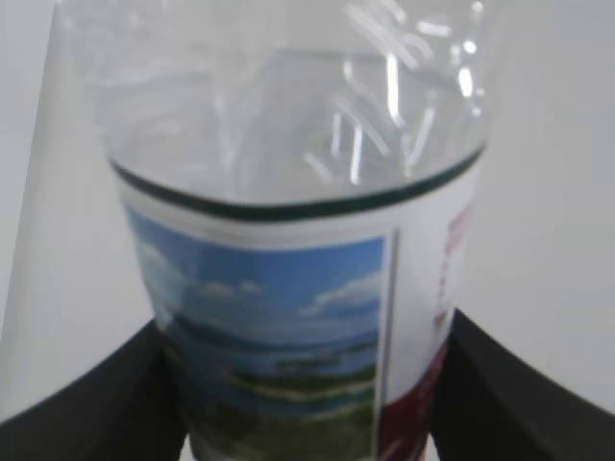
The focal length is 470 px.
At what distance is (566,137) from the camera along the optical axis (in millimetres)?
303

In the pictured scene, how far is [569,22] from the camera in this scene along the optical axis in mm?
313

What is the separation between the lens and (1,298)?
412 millimetres

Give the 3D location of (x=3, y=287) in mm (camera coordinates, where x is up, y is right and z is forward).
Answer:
(-65, -268, 416)

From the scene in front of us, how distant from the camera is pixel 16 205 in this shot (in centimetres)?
41.8

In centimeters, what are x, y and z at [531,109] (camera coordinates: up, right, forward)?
(6.7, 14.4, 30.8)

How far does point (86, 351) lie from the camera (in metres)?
0.401

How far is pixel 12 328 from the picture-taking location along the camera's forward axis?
404 mm

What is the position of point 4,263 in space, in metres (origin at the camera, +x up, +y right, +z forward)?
(-0.044, -0.265, 0.413)

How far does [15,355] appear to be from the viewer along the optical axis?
0.401m

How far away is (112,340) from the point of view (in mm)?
399

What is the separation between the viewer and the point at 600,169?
29.9cm
